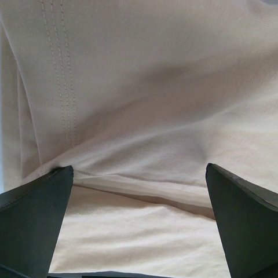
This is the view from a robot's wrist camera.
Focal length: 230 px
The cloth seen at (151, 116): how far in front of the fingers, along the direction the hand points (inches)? 0.5 inches along the approach axis.
